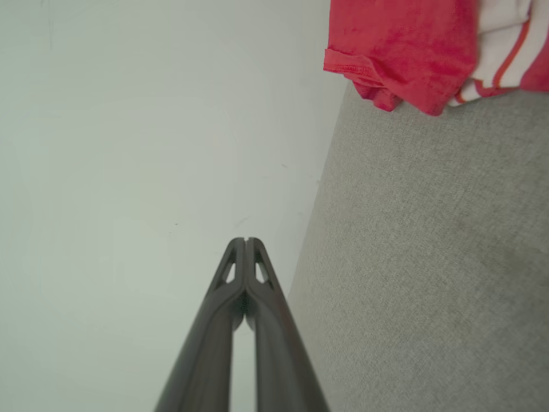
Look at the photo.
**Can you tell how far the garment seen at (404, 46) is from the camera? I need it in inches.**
5.6 inches or so.

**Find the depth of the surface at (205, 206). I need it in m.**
That's 0.401 meters.

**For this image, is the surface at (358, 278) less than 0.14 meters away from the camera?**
no

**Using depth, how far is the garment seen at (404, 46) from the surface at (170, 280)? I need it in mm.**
Looks like 430 millimeters.

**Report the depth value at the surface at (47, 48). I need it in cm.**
31.5 centimeters from the camera.

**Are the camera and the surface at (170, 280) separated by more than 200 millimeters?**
yes

